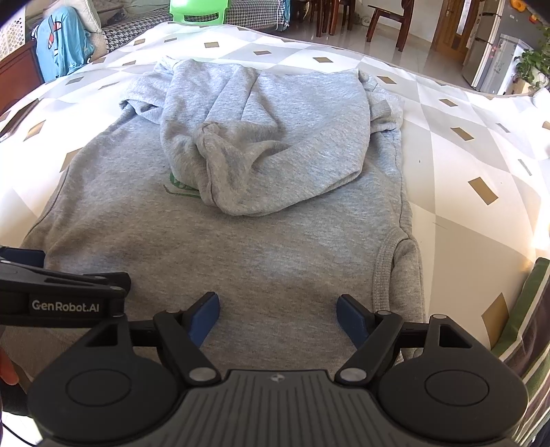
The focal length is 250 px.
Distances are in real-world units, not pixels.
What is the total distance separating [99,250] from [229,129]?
0.478 feet

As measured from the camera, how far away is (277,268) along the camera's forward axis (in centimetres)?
17.4

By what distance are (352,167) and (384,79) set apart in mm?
504

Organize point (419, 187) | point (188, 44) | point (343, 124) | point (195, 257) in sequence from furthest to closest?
point (188, 44) > point (419, 187) > point (343, 124) > point (195, 257)

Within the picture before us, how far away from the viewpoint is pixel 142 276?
166 mm

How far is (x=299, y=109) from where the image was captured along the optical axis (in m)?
0.254

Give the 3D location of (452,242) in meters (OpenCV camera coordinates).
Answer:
(0.166, 0.004, 0.201)

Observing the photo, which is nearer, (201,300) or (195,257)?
(201,300)

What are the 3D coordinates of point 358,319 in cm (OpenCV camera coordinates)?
(3.6, 3.6, 10.6)

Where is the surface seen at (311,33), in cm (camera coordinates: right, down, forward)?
(32.4, -189.5, 178.9)

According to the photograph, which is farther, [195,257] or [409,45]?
[409,45]

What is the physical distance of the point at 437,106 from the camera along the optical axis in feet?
1.438

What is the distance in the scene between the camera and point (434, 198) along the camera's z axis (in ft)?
0.768

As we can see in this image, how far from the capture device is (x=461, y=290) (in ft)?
0.564

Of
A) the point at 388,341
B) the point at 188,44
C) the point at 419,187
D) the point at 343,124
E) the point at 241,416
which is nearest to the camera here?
the point at 241,416

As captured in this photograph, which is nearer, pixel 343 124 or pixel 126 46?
pixel 343 124

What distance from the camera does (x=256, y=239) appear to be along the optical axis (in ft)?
0.608

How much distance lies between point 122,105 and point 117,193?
17.9 centimetres

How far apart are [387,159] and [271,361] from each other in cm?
21.6

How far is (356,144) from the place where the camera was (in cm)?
20.1

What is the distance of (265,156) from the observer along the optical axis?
0.193 meters

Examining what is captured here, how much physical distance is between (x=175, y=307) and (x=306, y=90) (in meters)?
0.273

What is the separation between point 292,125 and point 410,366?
249 mm
